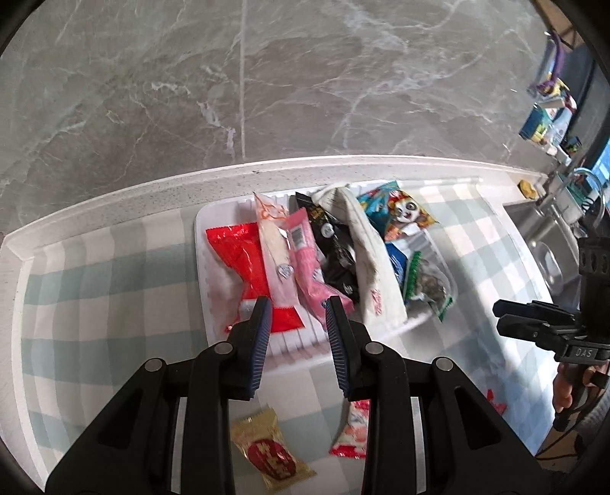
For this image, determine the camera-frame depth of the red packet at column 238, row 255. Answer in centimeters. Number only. 21
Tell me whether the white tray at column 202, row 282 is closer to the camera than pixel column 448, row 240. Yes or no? Yes.
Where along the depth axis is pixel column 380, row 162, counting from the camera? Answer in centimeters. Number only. 31
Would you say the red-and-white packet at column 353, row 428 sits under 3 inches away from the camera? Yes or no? No.
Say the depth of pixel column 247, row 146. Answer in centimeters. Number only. 25
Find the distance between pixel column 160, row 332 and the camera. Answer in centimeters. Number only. 20
